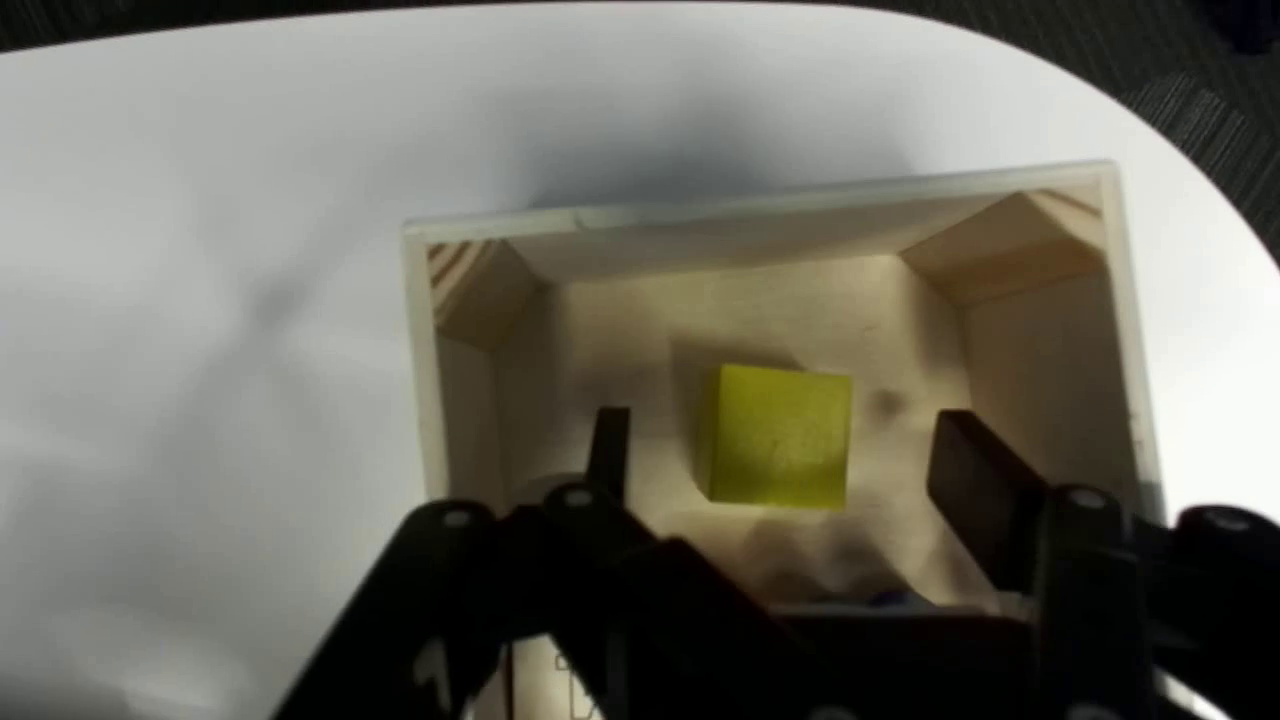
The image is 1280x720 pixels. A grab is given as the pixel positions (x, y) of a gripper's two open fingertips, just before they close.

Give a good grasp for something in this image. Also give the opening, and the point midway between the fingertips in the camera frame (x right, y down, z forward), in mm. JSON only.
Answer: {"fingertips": [[655, 421], [863, 443]], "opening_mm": 53, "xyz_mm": [29, 18, 184]}

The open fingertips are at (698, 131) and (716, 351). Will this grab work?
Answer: Yes

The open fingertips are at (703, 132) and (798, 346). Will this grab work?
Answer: Yes

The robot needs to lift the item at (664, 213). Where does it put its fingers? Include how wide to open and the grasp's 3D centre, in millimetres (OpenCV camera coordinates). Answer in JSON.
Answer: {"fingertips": [[746, 177], [752, 300]], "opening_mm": 28, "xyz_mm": [23, -28, 162]}

